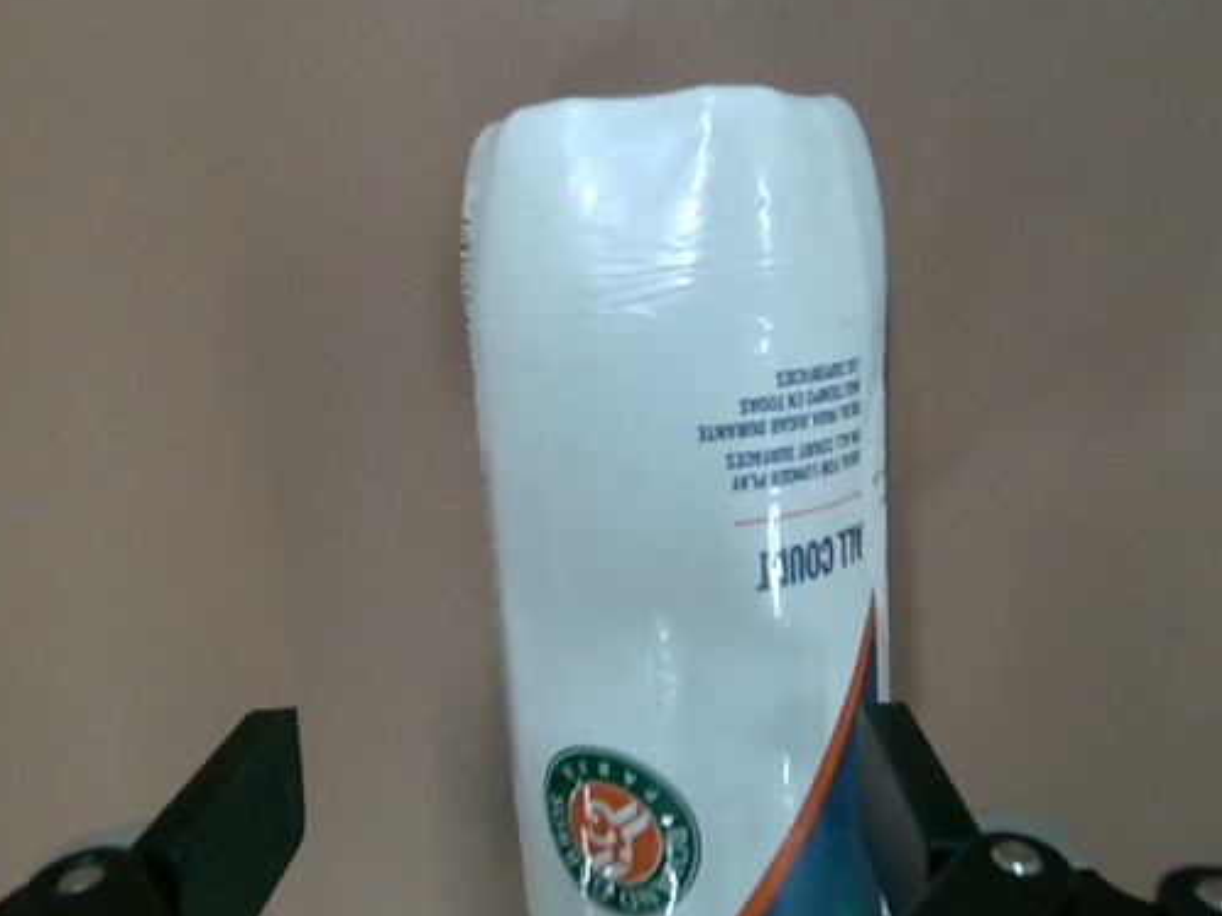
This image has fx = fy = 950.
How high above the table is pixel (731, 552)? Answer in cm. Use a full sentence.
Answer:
Measured up from the table, pixel (731, 552) is at 6.4 centimeters.
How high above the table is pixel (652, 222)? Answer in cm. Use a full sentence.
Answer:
Measured up from the table, pixel (652, 222) is at 6.0 centimeters.
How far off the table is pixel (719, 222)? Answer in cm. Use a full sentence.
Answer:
Pixel (719, 222) is 5.8 centimeters above the table.
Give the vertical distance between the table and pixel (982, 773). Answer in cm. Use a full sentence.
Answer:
Measured up from the table, pixel (982, 773) is at 0.0 centimeters.
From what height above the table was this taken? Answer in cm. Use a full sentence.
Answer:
The lens's height over the table is 21.2 centimeters.
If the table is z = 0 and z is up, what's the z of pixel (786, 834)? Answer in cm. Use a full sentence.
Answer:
Relative to the table, the height of pixel (786, 834) is 6.9 centimeters.
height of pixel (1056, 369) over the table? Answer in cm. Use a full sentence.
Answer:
Relative to the table, the height of pixel (1056, 369) is 0.0 centimeters.
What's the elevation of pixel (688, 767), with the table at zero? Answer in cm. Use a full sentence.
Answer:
Pixel (688, 767) is 7.0 centimeters above the table.
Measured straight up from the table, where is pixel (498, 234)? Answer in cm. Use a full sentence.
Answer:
Pixel (498, 234) is 5.9 centimeters above the table.
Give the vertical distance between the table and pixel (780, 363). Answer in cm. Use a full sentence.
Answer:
Measured up from the table, pixel (780, 363) is at 5.8 centimeters.
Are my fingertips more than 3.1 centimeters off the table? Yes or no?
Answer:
Yes.
